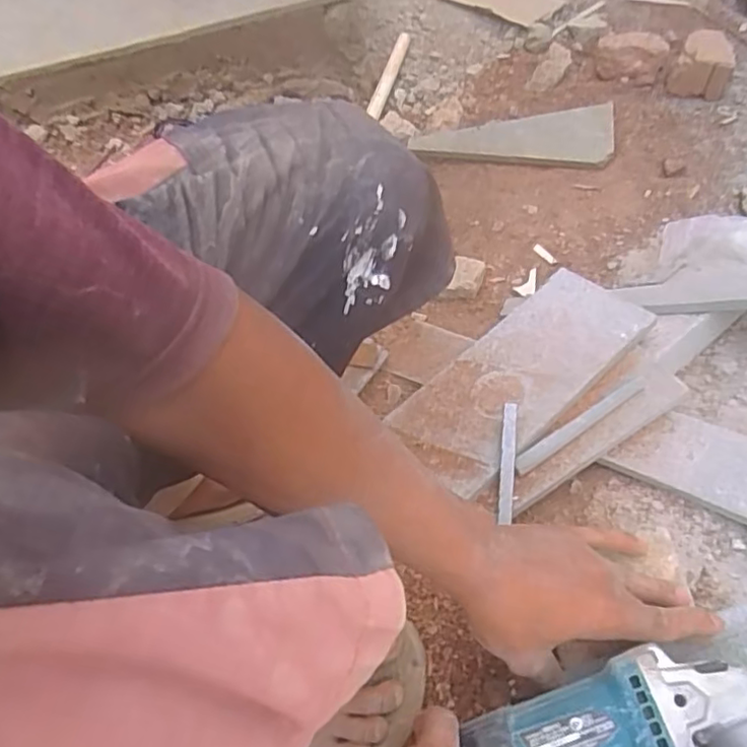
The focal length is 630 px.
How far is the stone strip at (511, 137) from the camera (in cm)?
93.6
